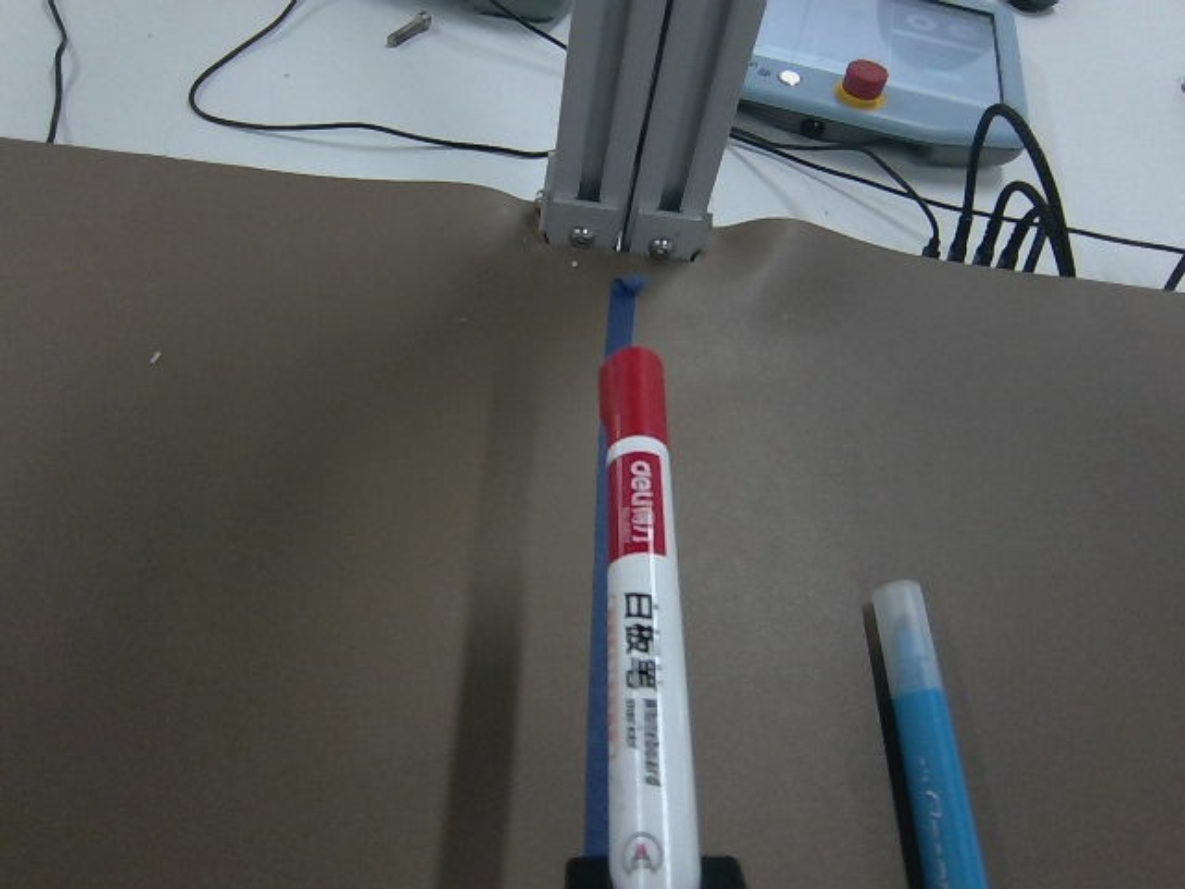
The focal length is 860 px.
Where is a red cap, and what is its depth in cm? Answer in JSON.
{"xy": [632, 388], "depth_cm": 21.1}
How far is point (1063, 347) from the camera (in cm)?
36.5
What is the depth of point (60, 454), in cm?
27.2
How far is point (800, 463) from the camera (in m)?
0.31
